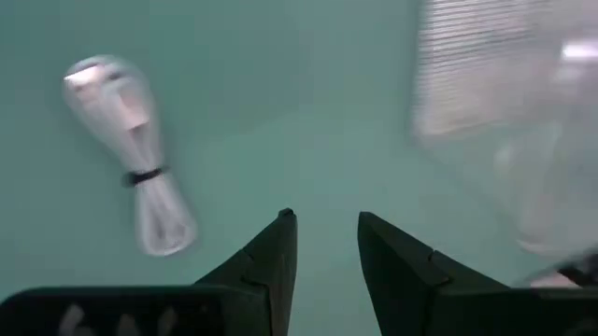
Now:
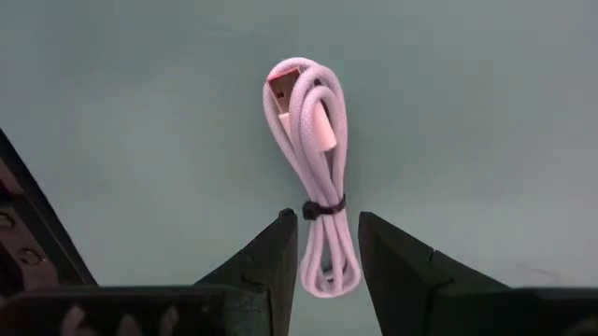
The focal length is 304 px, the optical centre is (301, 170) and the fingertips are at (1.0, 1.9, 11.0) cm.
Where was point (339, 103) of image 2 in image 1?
[143, 85]
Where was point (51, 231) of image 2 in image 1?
out of view
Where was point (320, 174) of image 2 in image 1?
[133, 148]
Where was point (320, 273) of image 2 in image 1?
[154, 235]
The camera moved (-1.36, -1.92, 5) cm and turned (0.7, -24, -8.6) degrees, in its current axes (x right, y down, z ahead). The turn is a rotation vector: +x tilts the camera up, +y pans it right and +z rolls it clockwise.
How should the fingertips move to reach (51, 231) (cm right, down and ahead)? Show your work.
Same point in image 1: out of view, so can't triangulate
Depth by eye ~ 14.9 cm
Right of the camera = (x - centre x) * depth / focal length = (51 - 301) * 14.9 / 304 = -12.3 cm
Down from the camera = (y - centre y) * depth / focal length = (231 - 170) * 14.9 / 304 = 3.0 cm
Offset = (right, down, depth) - fingertips = (-12.3, 3.0, 14.9) - (1.0, 1.9, 11.0) = (-13.3, 1.1, 3.9) cm
Between the fingers? no
